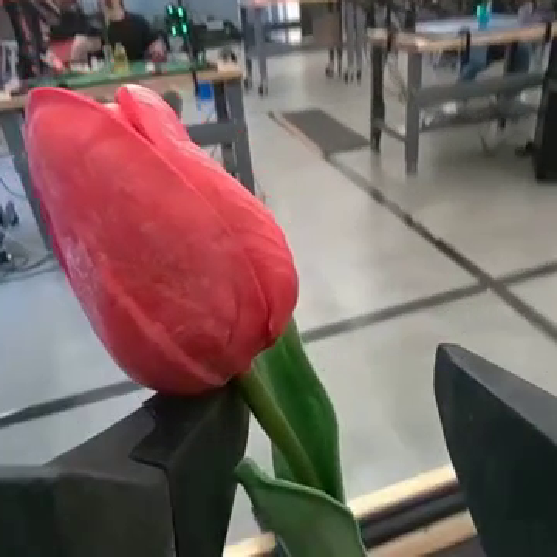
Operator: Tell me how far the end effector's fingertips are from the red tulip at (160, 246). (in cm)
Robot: Approx. 5.2 centimetres
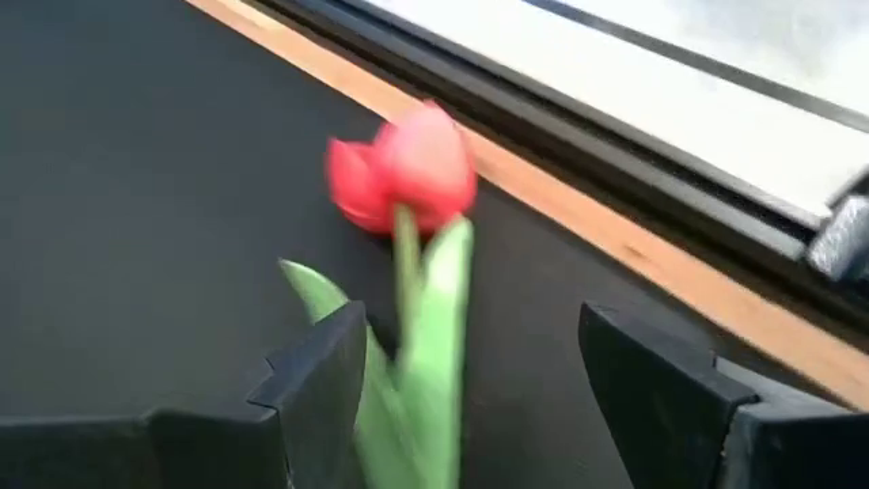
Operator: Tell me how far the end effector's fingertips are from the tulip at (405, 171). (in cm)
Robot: Approx. 5.7 centimetres
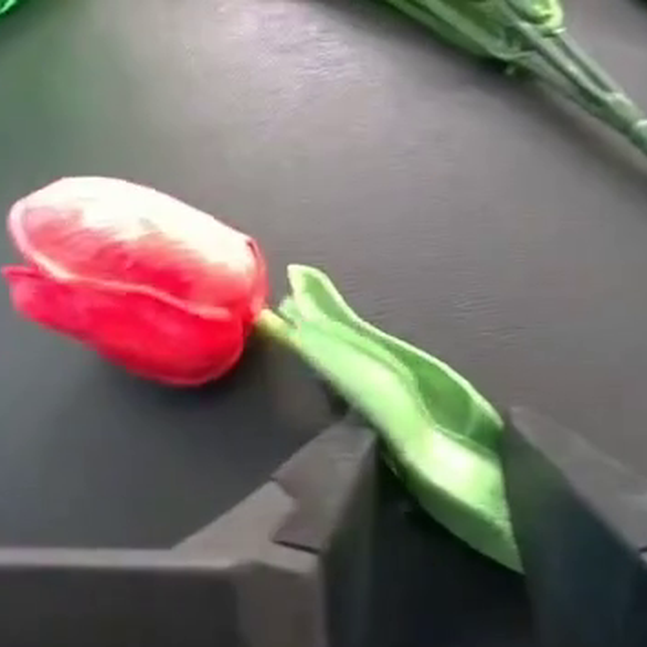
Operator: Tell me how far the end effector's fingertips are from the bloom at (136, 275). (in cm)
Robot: Approx. 6.1 centimetres
